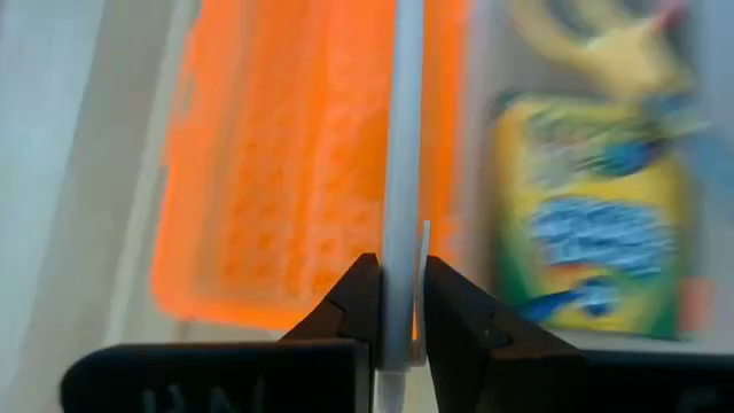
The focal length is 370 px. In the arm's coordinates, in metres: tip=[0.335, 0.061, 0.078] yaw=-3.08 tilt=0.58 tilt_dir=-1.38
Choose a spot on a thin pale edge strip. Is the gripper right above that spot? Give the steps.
Thin pale edge strip: at (423, 259)
Where the gripper would land: (404, 274)
Gap right in the picture: about 0.005 m
Gap up in the picture: about 0.004 m
Picture right, in the arm's axes = (cos(yaw), sin(yaw)) = (cos(-3.08), sin(-3.08)) = (-0.998, -0.062)
Picture up, in the arm's axes = (-sin(yaw), cos(yaw)) = (0.062, -0.998)
Move = gap right * picture right + gap up * picture up = 0.005 * (-0.998, -0.062) + 0.004 * (0.062, -0.998) = (-0.005, -0.004) m
Goal = tip + move = (0.335, 0.061) + (-0.005, -0.004) = (0.330, 0.057) m
Distance to move = sqrt((-0.005)^2 + (-0.004)^2) = 0.006 m
Lined up (within 0.02 m)? 0.006 < 0.02, so yes
